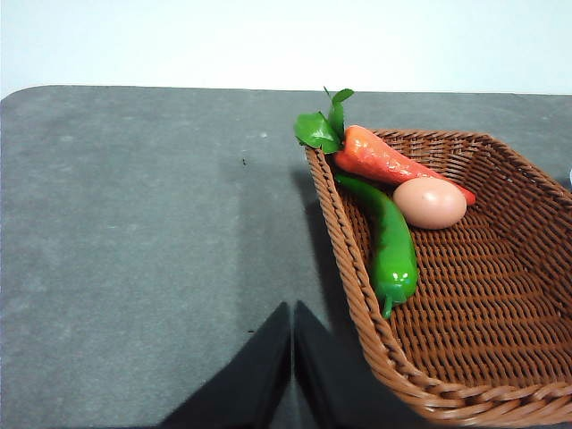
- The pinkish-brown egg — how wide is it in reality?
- approx. 0.058 m
